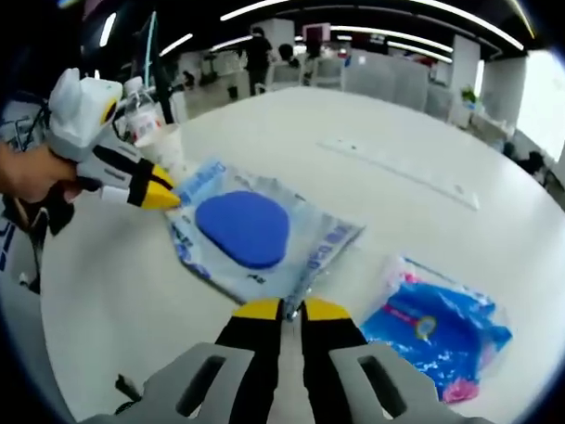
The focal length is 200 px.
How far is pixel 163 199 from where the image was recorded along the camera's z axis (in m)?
0.19

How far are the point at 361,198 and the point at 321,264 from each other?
0.12 metres

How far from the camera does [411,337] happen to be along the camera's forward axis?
94mm

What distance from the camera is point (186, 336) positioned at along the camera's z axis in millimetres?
116

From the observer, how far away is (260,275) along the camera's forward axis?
14.8 centimetres

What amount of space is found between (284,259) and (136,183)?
6.62 inches

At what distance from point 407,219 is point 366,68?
1035 mm

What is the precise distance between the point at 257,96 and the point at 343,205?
2.262 feet

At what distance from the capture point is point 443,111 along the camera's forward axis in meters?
1.06

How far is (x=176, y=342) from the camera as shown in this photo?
0.364 feet

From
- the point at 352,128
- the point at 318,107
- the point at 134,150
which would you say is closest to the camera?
the point at 134,150

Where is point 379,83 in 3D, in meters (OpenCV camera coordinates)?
(0.510, -0.681, 0.786)

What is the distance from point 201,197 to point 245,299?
0.14 meters

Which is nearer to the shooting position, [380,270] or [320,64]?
[380,270]

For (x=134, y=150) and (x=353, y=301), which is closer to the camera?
(x=353, y=301)

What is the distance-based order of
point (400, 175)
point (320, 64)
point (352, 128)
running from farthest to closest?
point (320, 64) > point (352, 128) > point (400, 175)

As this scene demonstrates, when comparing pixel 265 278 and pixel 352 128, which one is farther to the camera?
pixel 352 128

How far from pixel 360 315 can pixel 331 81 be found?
2882 millimetres

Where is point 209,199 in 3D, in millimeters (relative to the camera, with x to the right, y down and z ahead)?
(-82, -15, 210)

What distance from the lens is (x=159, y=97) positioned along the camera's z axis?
488mm

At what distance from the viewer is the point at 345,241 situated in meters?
0.15

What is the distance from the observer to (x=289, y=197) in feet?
0.67

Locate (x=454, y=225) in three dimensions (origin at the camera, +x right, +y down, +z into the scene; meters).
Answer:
(0.210, 0.017, 0.173)
